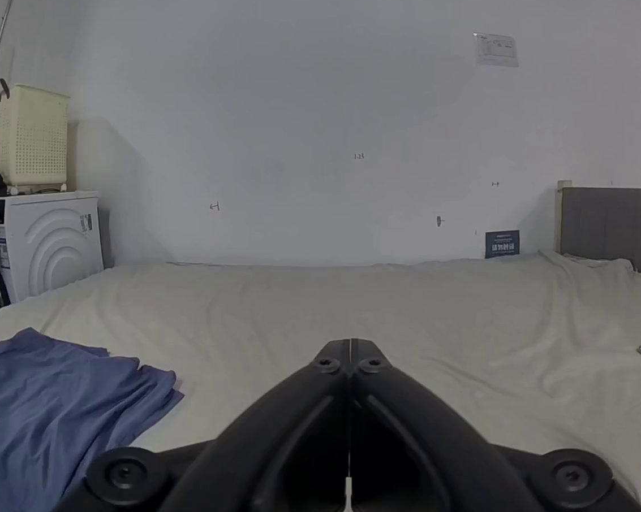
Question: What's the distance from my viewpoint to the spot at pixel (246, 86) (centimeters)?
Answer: 125.5 centimeters.

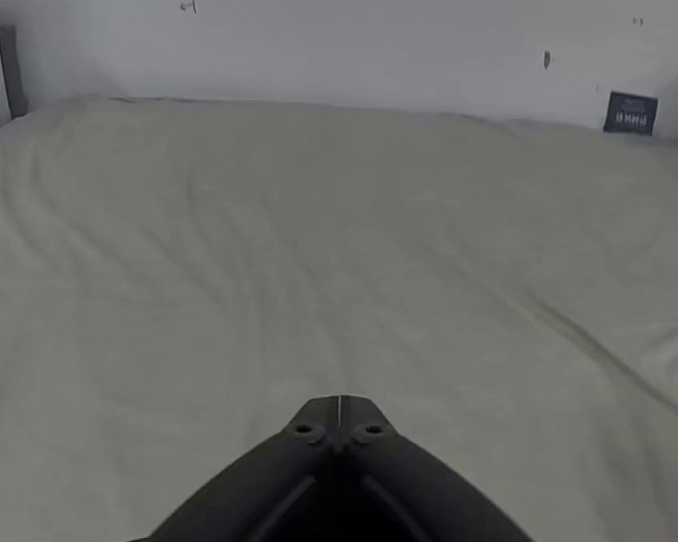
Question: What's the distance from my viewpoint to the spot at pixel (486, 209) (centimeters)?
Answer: 66.6 centimeters.

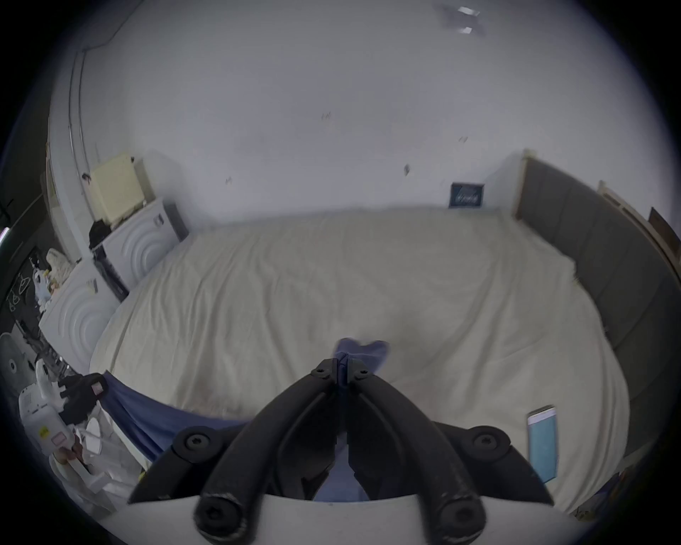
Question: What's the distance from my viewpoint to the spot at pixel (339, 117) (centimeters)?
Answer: 71.6 centimeters.

